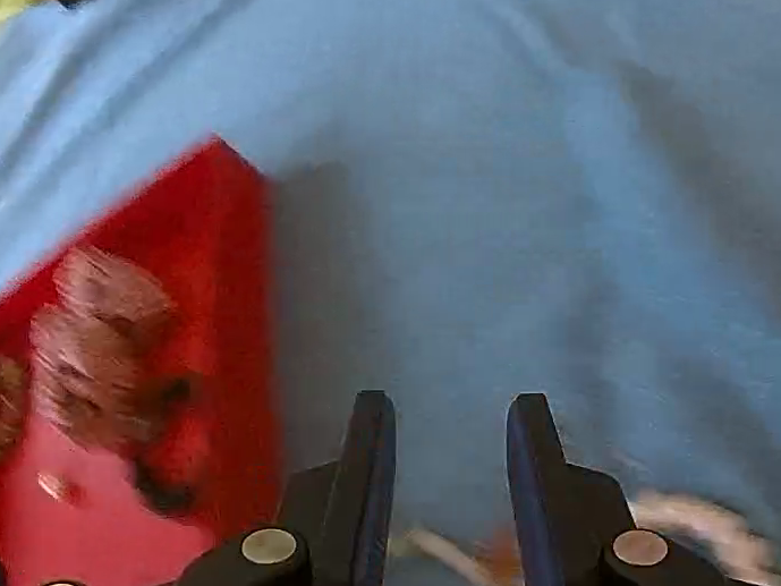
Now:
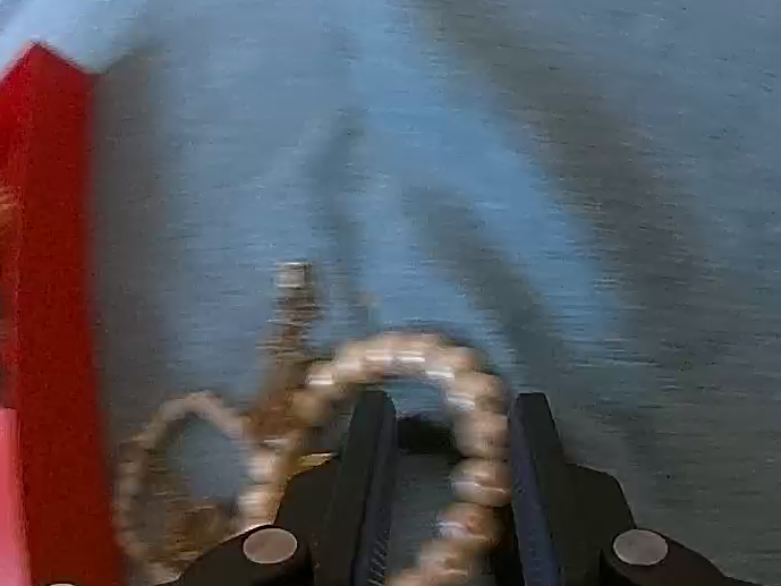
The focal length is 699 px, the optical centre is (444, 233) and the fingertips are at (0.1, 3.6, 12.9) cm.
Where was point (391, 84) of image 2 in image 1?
[639, 253]
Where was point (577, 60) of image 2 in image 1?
out of view
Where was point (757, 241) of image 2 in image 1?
out of view
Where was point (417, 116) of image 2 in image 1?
[671, 289]
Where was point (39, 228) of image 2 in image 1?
[214, 337]
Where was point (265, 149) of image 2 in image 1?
[491, 296]
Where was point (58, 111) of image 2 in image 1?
[235, 215]
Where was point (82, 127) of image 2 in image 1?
[261, 236]
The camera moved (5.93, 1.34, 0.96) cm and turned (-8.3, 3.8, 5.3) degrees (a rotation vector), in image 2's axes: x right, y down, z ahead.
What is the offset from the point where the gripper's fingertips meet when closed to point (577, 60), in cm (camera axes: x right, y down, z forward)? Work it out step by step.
Match in image 1: out of view, so can't triangulate
Estimated depth ≈ 16.4 cm
Right of the camera ≈ 3.2 cm
Down from the camera ≈ -4.2 cm
Offset = (right, down, depth) − fingertips = (3.2, -4.2, 16.4) − (0.1, 3.6, 12.9) = (3.1, -7.8, 3.5) cm
Is that point where the fingertips would close? no
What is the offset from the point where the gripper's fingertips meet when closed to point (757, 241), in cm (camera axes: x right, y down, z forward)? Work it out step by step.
Match in image 1: out of view, so can't triangulate
Estimated depth ≈ 13.0 cm
Right of the camera ≈ 6.3 cm
Down from the camera ≈ 0.2 cm
Offset = (right, down, depth) − fingertips = (6.3, 0.2, 13.0) − (0.1, 3.6, 12.9) = (6.2, -3.4, 0.1) cm
Is that point where the fingertips would close? no
